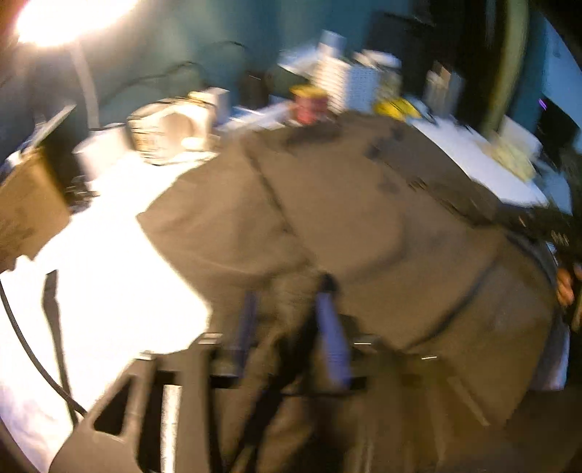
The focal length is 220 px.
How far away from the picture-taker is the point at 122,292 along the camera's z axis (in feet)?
0.521

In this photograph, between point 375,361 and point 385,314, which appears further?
point 385,314

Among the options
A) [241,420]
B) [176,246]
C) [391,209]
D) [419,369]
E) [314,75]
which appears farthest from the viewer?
[314,75]

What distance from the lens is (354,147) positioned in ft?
0.907

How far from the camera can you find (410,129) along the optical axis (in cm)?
33.3

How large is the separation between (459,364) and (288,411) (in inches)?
5.48

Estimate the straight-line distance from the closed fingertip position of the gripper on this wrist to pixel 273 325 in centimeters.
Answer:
2.5

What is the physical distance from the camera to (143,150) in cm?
26.9

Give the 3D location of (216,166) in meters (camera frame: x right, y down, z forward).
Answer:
(-0.085, -0.085, 0.239)

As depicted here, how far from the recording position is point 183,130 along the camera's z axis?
0.281 m

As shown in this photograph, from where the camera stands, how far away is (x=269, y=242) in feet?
0.617

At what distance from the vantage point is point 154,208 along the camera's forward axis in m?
0.202

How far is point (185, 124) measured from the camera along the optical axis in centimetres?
27.7

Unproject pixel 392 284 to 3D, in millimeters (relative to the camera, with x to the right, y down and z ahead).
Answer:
(86, 37, 173)

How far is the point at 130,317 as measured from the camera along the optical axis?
14.6 centimetres

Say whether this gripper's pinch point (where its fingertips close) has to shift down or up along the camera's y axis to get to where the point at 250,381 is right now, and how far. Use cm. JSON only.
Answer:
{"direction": "down", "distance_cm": 5.2}

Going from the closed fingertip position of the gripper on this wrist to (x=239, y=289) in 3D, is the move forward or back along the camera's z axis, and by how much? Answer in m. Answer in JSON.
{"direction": "forward", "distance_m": 0.025}

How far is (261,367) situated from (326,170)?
0.744 feet

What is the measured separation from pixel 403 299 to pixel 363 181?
0.460ft

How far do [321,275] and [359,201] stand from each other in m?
0.099

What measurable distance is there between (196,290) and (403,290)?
16.6 cm

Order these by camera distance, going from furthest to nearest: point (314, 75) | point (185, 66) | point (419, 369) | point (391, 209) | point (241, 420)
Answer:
point (314, 75) > point (185, 66) > point (391, 209) > point (241, 420) > point (419, 369)

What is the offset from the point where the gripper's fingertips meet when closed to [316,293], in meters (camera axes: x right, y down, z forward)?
(0.019, 0.004, 0.029)

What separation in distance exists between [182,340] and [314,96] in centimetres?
38.7

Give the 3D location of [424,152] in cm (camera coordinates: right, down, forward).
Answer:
(22.3, -14.7, 30.3)

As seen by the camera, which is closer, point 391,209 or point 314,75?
point 391,209

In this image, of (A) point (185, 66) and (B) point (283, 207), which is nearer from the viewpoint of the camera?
(B) point (283, 207)
